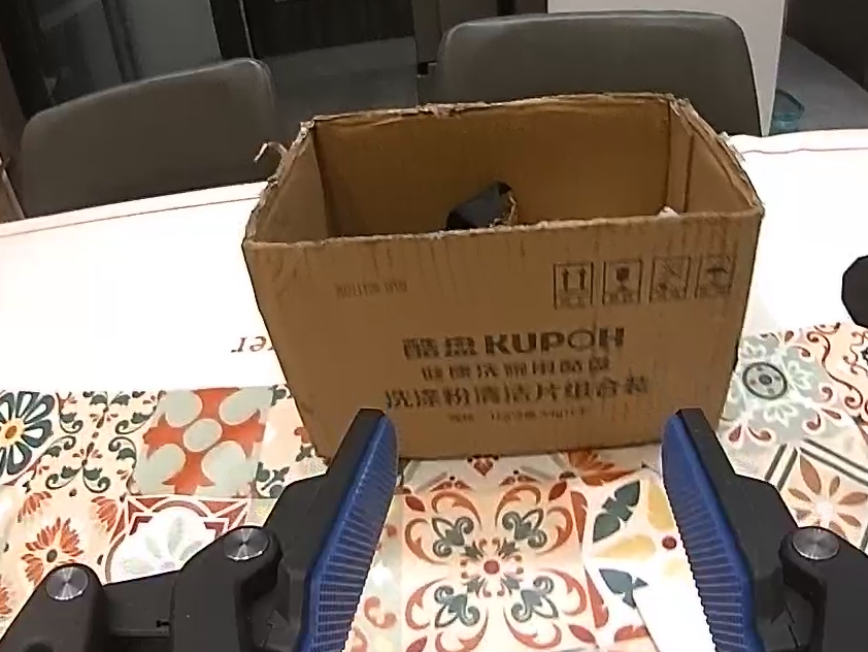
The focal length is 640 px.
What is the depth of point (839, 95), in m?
2.63
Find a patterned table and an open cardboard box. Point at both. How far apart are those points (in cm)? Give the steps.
Patterned table: pixel (42, 467), depth ≈ 32.8 cm
Open cardboard box: pixel (507, 304), depth ≈ 27.6 cm
Gap in the image plane ≈ 35.1 cm
Depth gap = 32.8 − 27.6 = 5.2 cm
Straight-line distance = √(gap in the image plane² + depth gap²) = √(35.1² + 5.2²) = 35.5 cm
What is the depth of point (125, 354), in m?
0.42
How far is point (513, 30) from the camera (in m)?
0.68
